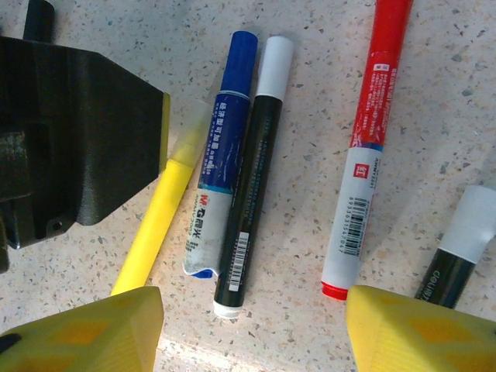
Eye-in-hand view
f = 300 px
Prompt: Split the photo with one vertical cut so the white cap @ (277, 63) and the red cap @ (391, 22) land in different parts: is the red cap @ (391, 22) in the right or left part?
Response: right

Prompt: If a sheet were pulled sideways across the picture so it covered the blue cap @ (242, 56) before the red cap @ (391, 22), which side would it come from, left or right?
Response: left

